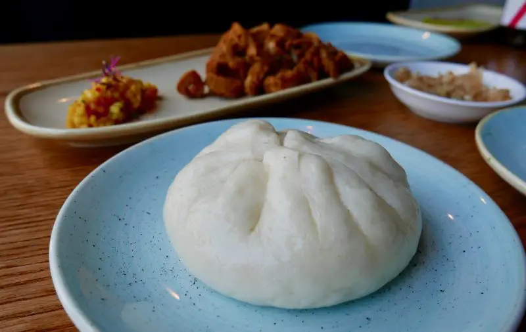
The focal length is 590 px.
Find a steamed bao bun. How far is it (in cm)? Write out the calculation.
Pixel: (292, 216)
Edge pixels: (166, 208), (420, 224)
Span in the image = sqrt((420 - 166)**2 + (224 - 208)**2) = 255 px
True span ~ 11.5 cm
Depth = focal length * true span / span in the image = 590 * 11.5 / 255 = 26.6 cm
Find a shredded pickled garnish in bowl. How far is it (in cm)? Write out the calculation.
Pixel: (454, 84)
Edge pixels: (394, 77), (509, 92)
Span in the image = sqrt((509 - 394)**2 + (92 - 77)**2) = 116 px
True span ~ 8.6 cm
Depth = focal length * true span / span in the image = 590 * 8.6 / 116 = 43.7 cm
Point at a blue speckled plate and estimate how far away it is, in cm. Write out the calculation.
Pixel: (386, 42)
Edge pixels: (302, 30), (459, 50)
Span in the image = sqrt((459 - 302)**2 + (50 - 30)**2) = 158 px
True span ~ 16.1 cm
Depth = focal length * true span / span in the image = 590 * 16.1 / 158 = 60.1 cm
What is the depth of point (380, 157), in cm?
29.1
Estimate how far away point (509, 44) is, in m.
0.65
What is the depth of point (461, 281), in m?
0.27
